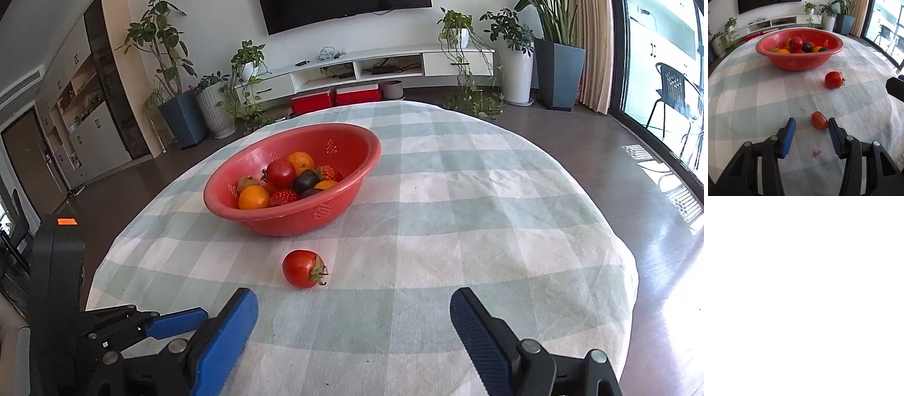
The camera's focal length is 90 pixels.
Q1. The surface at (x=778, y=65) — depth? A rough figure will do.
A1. About 180 mm.

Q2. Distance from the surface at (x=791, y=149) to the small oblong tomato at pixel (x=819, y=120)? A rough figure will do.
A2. About 55 mm.

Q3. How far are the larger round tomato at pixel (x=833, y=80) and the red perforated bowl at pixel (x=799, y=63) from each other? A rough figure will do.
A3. About 68 mm.

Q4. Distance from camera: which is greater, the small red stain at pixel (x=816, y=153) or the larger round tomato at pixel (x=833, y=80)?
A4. The larger round tomato.

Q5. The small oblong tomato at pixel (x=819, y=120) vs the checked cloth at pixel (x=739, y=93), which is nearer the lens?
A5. The small oblong tomato.

